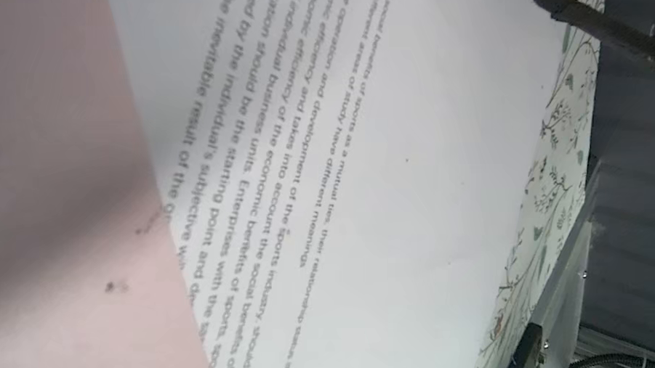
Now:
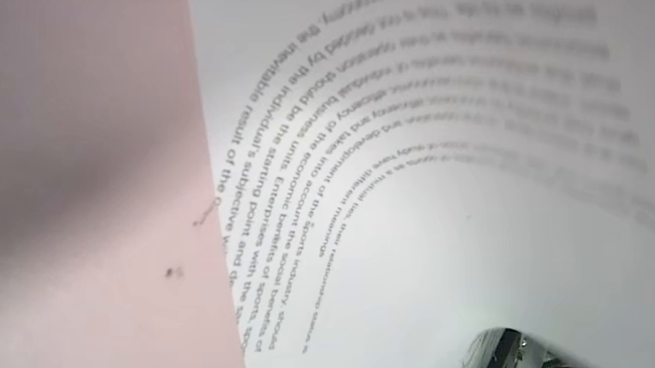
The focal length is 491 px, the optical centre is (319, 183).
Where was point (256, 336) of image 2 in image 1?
[227, 354]
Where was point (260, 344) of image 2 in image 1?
[232, 362]
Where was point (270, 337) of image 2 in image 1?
[244, 355]
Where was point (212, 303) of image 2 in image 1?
[169, 320]
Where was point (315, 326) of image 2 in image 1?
[299, 339]
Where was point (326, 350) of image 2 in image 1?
[313, 363]
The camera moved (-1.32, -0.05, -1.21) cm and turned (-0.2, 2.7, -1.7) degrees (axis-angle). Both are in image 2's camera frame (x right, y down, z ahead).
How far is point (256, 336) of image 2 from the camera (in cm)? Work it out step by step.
Match in image 1: (227, 354)
Lens distortion: small, but non-square pixels can throw off triangulation
Depth by eye: about 13.7 cm
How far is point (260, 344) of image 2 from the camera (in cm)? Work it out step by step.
Match in image 1: (232, 362)
Lens distortion: small, but non-square pixels can throw off triangulation
Depth by eye: about 14.0 cm
